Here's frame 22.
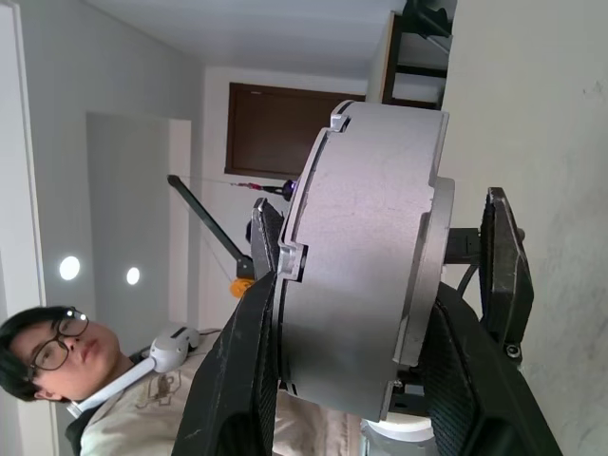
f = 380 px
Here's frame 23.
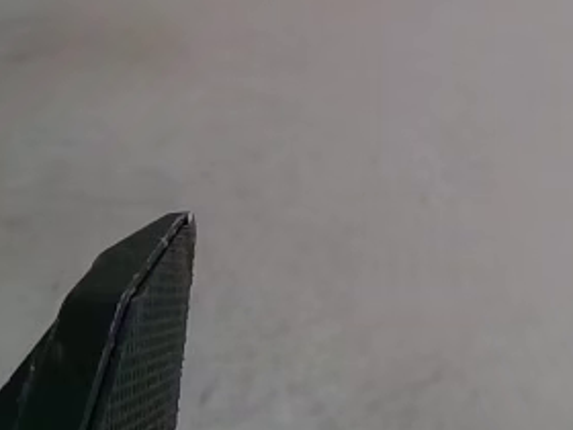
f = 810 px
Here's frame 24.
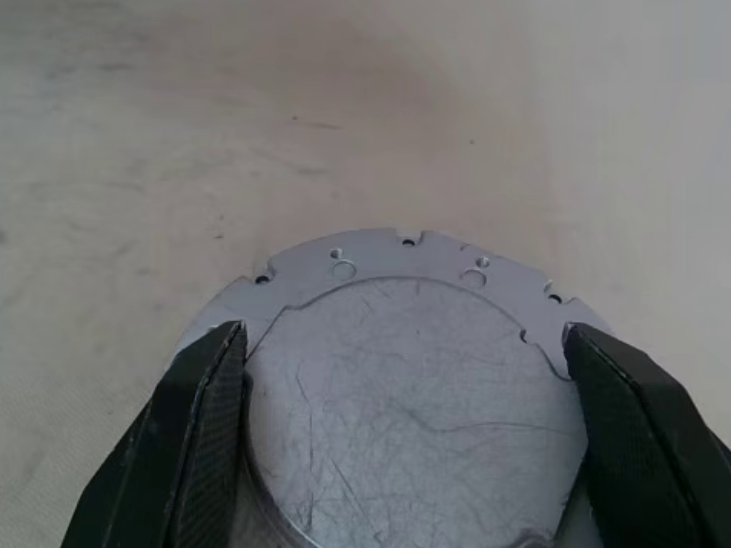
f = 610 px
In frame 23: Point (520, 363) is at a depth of 7.2 inches.
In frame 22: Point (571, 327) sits 9.1 inches from the camera.
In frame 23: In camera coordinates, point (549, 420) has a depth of 6.8 inches.
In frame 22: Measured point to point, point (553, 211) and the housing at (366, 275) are 10.0 inches apart.
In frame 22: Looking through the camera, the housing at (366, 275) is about 3.0 inches away.
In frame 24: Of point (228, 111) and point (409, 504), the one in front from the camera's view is point (409, 504).
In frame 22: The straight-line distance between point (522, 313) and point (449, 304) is 1.7 inches.
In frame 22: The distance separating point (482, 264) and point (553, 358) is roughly 6.9 inches.
